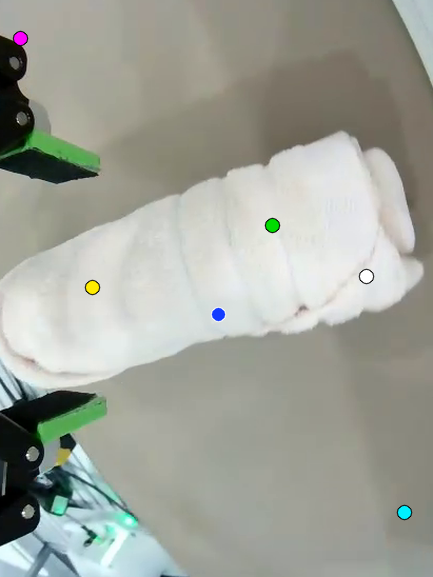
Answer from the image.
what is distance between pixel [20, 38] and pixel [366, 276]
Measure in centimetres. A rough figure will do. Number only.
24
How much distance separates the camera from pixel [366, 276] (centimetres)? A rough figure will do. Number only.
13
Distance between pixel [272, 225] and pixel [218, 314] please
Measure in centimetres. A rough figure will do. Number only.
4
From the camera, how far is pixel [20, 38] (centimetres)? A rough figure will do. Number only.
18
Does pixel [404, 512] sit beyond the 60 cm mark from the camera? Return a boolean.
False
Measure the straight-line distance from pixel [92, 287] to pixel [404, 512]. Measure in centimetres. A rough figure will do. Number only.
31
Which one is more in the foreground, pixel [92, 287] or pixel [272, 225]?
pixel [272, 225]
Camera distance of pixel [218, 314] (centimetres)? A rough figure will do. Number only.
15
